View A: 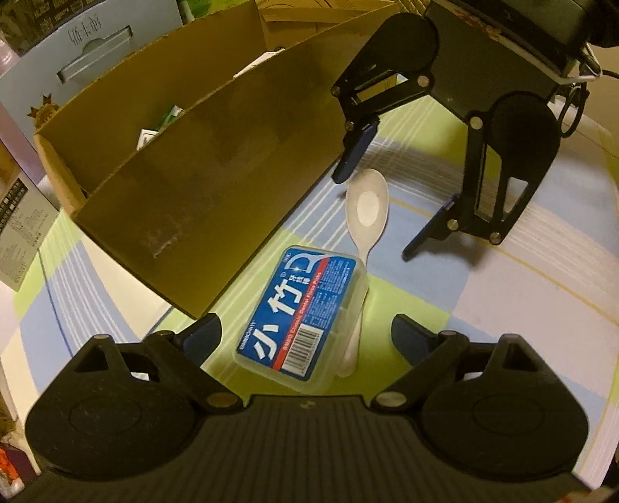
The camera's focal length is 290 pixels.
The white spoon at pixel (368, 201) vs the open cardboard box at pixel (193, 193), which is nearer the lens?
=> The open cardboard box.
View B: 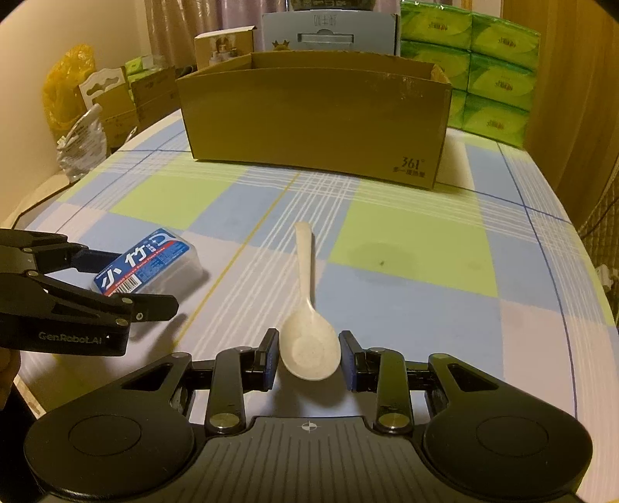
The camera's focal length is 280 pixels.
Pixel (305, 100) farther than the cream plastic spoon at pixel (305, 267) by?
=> 0.054 metres.
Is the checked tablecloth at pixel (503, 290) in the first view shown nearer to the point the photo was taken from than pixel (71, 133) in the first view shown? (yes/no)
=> Yes.
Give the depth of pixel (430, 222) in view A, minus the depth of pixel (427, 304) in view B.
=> -0.030 metres.
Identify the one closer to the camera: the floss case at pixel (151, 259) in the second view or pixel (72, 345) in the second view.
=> Pixel (72, 345) in the second view.
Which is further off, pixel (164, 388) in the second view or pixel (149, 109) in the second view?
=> Pixel (149, 109) in the second view.
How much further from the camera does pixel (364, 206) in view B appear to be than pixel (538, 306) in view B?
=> 0.099 metres.
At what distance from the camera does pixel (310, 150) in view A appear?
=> 0.213 metres.
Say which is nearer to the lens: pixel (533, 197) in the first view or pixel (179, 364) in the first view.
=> Pixel (179, 364) in the first view.
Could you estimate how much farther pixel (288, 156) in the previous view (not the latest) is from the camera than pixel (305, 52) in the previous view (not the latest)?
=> 0.046 metres.
